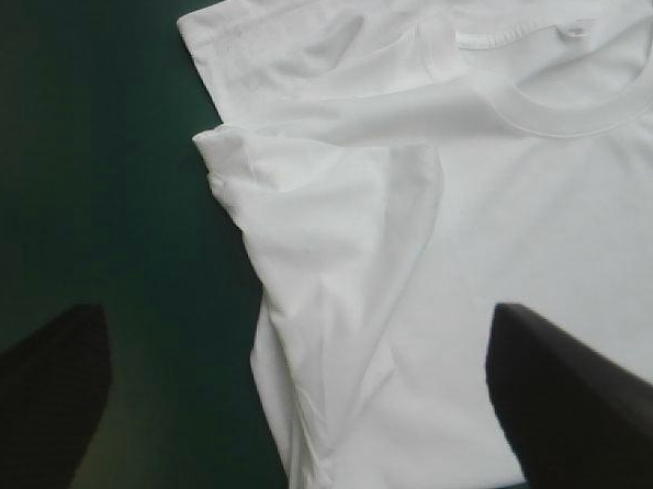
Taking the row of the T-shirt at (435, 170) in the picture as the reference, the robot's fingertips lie below it.
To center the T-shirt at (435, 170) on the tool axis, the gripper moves 8.3 cm to the right and 2.8 cm down.
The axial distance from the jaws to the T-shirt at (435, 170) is 21.1 cm.
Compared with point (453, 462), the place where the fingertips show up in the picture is higher.
